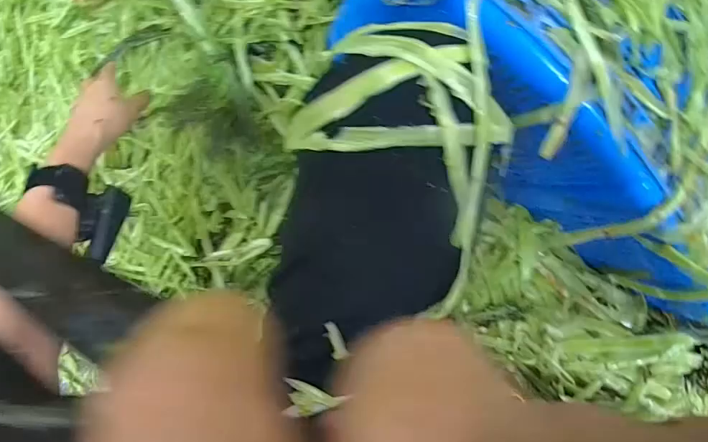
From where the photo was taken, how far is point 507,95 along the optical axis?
0.333 m

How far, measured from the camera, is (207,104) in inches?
22.20

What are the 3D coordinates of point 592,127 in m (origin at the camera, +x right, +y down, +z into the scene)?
(0.194, -0.078, 0.313)

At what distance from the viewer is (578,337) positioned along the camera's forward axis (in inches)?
20.69

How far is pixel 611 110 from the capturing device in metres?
0.296

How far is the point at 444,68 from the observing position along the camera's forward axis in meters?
0.243

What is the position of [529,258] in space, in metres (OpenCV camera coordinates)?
(0.239, 0.044, 0.561)

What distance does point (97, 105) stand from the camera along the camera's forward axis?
1.130 ft

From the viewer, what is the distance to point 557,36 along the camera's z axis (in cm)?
29.0

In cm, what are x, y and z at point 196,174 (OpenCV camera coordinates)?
(-20.6, -6.4, 55.5)

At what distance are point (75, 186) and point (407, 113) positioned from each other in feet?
0.820

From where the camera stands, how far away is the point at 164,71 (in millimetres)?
580

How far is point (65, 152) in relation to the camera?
0.299 m
